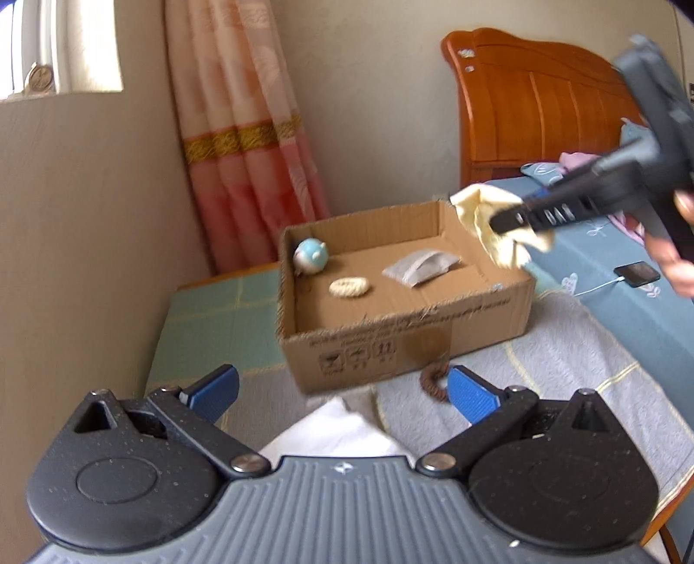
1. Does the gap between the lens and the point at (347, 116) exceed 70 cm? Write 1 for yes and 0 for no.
1
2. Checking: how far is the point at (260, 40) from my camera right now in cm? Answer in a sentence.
From the viewpoint of this photo, the point at (260, 40) is 59.7 cm away.
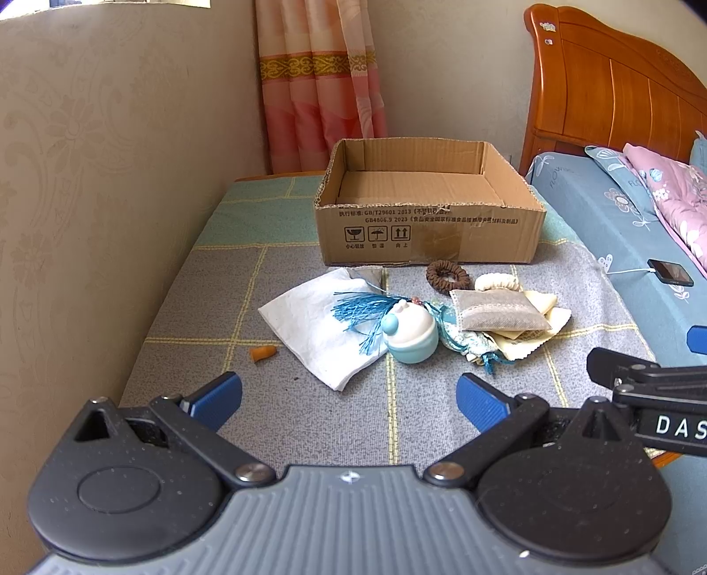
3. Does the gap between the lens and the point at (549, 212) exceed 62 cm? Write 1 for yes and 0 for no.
0
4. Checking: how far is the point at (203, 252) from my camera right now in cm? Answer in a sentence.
From the viewpoint of this photo, the point at (203, 252) is 41.4 cm away.
